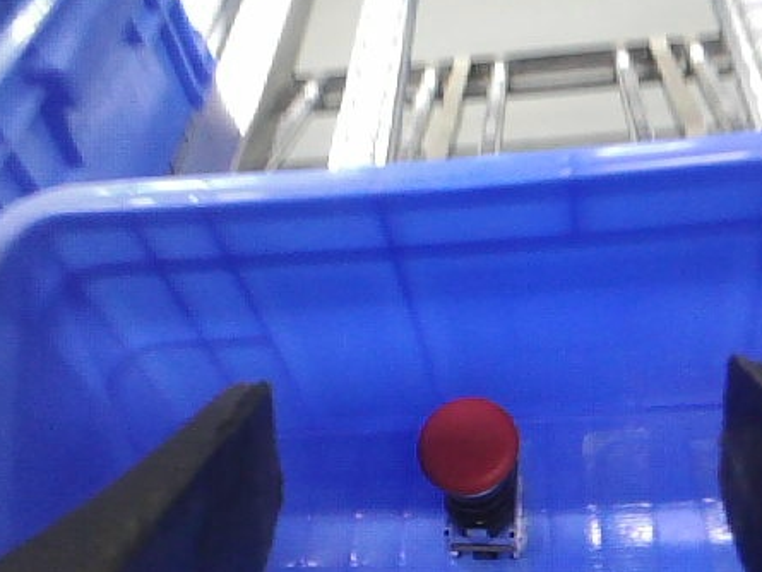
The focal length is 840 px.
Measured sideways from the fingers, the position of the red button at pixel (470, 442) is 8 mm to the left.
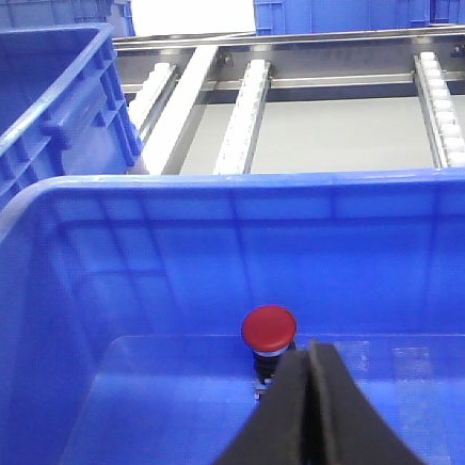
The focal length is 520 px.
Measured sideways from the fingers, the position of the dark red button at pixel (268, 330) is 27 mm to the left.
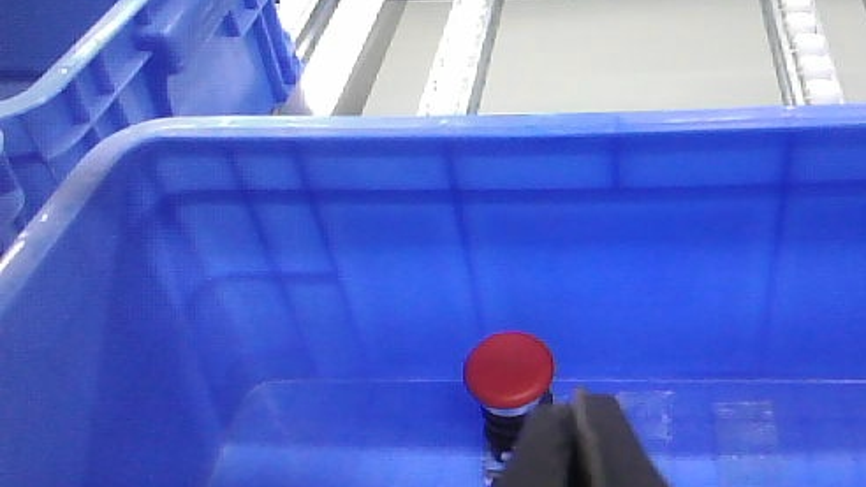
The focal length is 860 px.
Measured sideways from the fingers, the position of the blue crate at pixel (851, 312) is 133 mm to the right.
